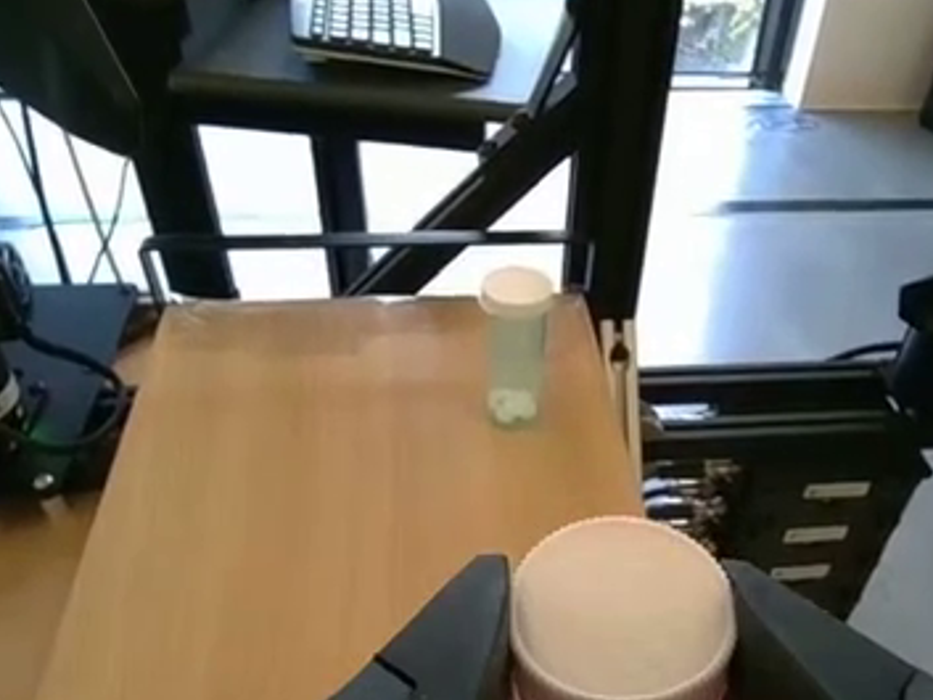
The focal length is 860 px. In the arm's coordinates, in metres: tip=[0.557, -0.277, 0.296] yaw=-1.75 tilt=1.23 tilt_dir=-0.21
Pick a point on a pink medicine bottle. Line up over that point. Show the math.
Pink medicine bottle: at (617, 690)
Spot straight below the gripper: (626, 609)
Gap right in the picture ≈ -0.003 m
Gap up in the picture ≈ -0.017 m
Picture right, in the arm's axes = (cos(yaw), sin(yaw)) = (cos(-1.75), sin(-1.75)) = (-0.178, -0.984)
Picture up, in the arm's axes = (-sin(yaw), cos(yaw)) = (0.984, -0.178)
Move = gap right * picture right + gap up * picture up = -0.003 * (-0.178, -0.984) + (-0.017) * (0.984, -0.178) = (-0.016, 0.006) m
New position = tip + move = (0.557, -0.277) + (-0.016, 0.006) = (0.541, -0.271) m
Distance to move = sqrt((-0.016)^2 + 0.006^2) = 0.017 m
Already lined up (within 0.02 m)? 0.017 < 0.02, so yes
